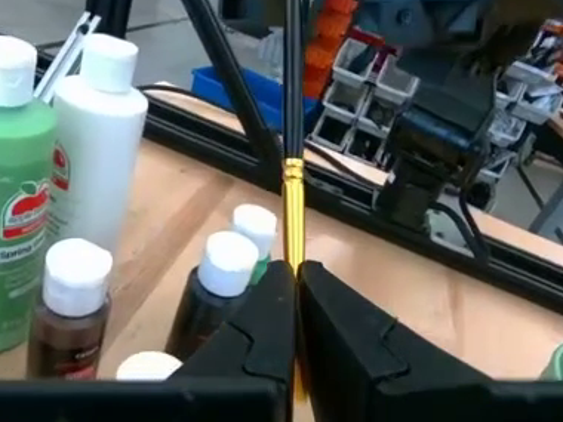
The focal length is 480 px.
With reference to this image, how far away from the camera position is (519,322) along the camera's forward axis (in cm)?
46.3

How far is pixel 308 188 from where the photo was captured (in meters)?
0.498

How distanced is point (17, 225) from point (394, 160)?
36.9 centimetres

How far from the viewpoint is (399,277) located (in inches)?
17.91

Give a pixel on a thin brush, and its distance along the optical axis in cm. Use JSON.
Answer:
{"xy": [291, 153], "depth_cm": 11.4}

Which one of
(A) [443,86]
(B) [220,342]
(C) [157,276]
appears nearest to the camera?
(B) [220,342]

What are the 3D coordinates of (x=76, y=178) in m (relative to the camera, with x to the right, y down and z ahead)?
(-0.109, -0.017, 0.248)

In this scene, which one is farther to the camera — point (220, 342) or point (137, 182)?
point (137, 182)

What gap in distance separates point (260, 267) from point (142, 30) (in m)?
3.583

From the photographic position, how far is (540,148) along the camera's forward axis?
11.127ft

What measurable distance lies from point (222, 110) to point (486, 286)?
382 mm

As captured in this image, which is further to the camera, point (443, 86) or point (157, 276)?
point (443, 86)

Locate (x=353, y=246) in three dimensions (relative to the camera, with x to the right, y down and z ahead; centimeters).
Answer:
(6.8, 3.4, 47.2)

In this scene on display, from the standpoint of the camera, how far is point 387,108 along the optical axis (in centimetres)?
208.9

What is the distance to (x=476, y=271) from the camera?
1.629ft

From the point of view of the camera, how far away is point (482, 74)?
1.380 feet

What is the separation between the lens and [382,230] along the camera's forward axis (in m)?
0.499

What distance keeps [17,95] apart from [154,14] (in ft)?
12.685
